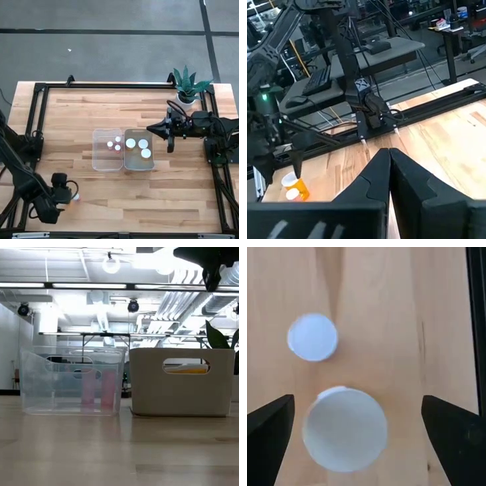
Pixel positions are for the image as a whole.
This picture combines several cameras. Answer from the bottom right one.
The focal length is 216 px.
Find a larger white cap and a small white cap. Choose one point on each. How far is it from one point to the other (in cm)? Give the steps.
Larger white cap: pixel (345, 427), depth ≈ 12.3 cm
Small white cap: pixel (312, 337), depth ≈ 12.2 cm
Gap across the image ≈ 5.5 cm
Depth gap = 12.3 - 12.2 = 0.1 cm
Total distance = √(gap across the image² + depth gap²) = √(5.5² + 0.1²) = 5.5 cm
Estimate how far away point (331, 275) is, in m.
0.184
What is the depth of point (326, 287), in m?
0.184
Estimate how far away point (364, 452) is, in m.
0.123
